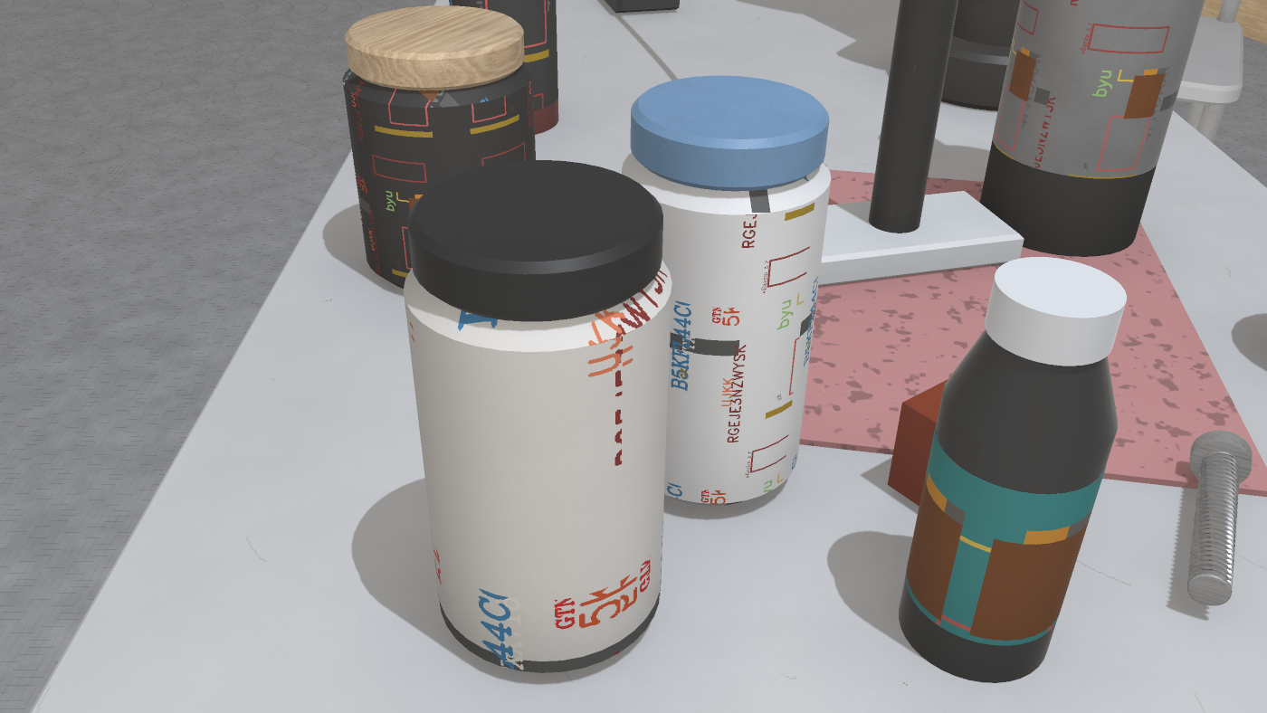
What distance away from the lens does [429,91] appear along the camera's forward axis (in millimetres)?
430

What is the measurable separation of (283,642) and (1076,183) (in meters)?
0.391

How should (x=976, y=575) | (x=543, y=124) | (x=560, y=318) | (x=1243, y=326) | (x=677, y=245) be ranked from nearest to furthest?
(x=560, y=318) → (x=976, y=575) → (x=677, y=245) → (x=1243, y=326) → (x=543, y=124)

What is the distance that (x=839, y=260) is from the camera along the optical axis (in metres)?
0.481

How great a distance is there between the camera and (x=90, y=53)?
3.131 m

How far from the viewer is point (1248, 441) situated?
0.394 m

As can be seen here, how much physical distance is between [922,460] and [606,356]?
0.150 metres

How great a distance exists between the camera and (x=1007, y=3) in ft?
2.219

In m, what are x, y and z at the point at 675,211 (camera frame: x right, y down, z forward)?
(0.012, -0.040, 0.300)

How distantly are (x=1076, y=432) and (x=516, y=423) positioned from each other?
0.436ft

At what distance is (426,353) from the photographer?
0.829 feet

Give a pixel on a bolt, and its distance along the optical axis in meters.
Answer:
(1215, 513), 0.338 meters

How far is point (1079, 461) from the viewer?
0.261 metres

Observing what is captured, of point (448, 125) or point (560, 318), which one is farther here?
point (448, 125)

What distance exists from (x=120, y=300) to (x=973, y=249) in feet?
5.896

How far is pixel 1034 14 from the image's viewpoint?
18.94 inches

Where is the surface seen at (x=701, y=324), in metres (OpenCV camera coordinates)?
(0.020, -0.009, 0.316)

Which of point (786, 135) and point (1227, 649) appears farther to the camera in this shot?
point (1227, 649)
